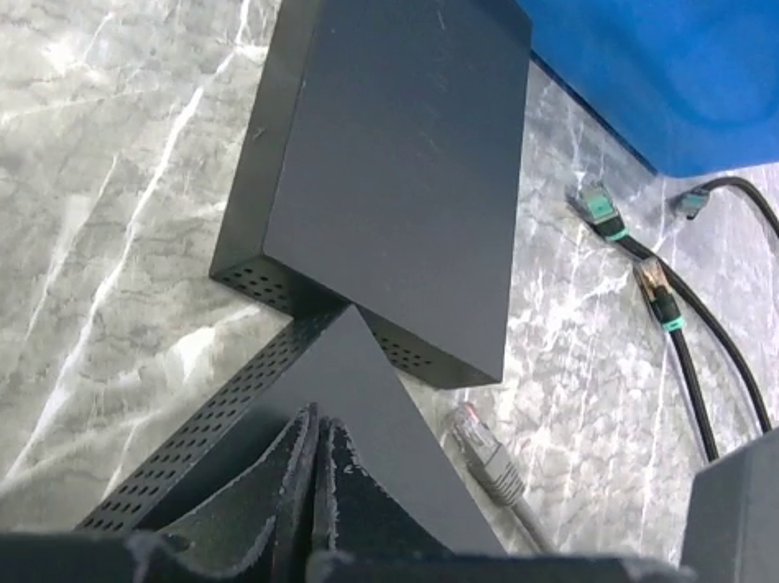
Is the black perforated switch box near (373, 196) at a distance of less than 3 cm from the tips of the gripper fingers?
No
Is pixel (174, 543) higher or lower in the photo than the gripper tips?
Lower
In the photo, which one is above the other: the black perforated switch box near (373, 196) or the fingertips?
The black perforated switch box near (373, 196)
